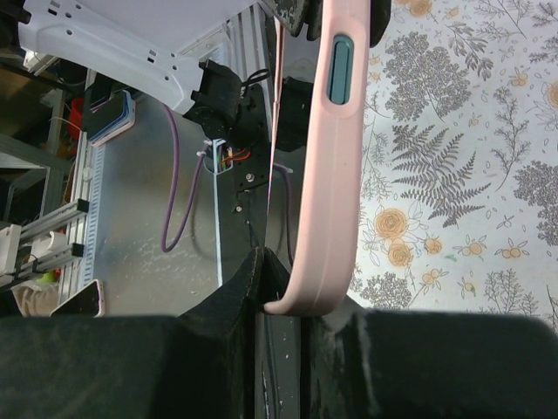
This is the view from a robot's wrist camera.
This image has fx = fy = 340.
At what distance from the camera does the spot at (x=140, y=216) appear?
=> 68.3cm
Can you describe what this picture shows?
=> A close view past dark gripper fingers shows a smooth pink object with a teal oval on its side, with a plant-patterned surface on one side and robot parts, cables and cluttered shelves on the other.
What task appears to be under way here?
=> A gripper seems to be holding or handling a pink object.
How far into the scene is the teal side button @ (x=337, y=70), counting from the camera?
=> 7.3cm
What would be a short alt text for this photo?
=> Gripper with pink object over botanical-print surface
